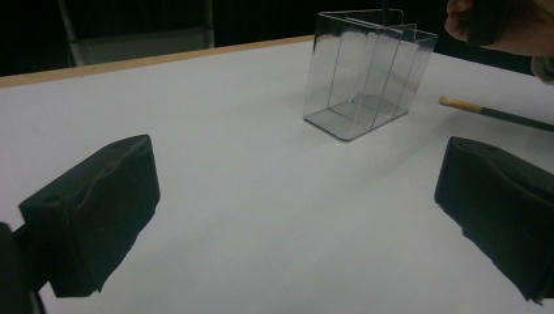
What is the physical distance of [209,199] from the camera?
0.195m

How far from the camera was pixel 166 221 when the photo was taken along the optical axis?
0.176 metres

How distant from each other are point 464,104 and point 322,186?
0.855 ft

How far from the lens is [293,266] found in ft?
0.518

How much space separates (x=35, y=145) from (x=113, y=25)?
1578mm

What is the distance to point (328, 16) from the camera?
0.237 meters

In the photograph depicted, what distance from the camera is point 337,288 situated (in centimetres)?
14.9

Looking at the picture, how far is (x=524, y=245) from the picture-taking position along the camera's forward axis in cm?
6.1

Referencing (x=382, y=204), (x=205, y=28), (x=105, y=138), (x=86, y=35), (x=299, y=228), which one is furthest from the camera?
(x=205, y=28)

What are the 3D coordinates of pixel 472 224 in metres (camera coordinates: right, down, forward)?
(0.051, 0.017, 0.073)

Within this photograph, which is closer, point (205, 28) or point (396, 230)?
point (396, 230)

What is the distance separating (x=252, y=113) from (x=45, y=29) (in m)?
1.573

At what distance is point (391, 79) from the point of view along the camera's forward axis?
0.264 metres

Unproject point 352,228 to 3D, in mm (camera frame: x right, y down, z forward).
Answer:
(49, 46, 184)

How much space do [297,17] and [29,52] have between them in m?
1.413

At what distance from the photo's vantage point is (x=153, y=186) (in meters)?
0.081

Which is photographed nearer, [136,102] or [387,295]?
[387,295]
